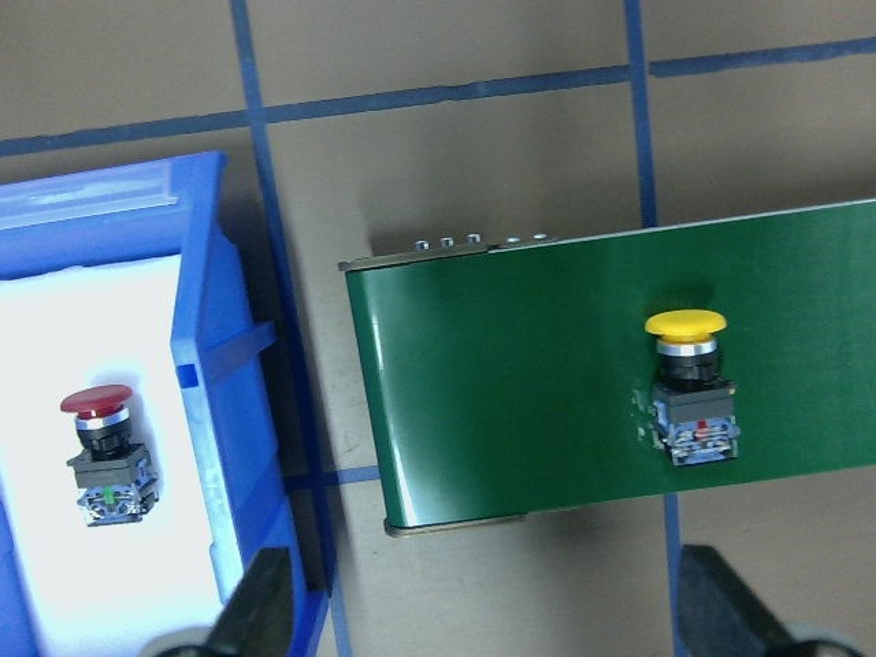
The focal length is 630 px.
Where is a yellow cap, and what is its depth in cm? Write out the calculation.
Location: (682, 327)
Edges: (645, 326), (724, 326)
Span in the image = 724 − 645 = 79 px
Physical span ≈ 4.0 cm
Distance = focal length × physical span / span in the image = 630 × 4.0 / 79 = 31.9 cm
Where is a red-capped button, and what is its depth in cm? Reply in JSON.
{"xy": [104, 400], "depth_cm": 36.1}
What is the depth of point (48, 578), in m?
0.405
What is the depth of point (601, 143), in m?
0.401
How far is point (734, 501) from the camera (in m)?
0.442
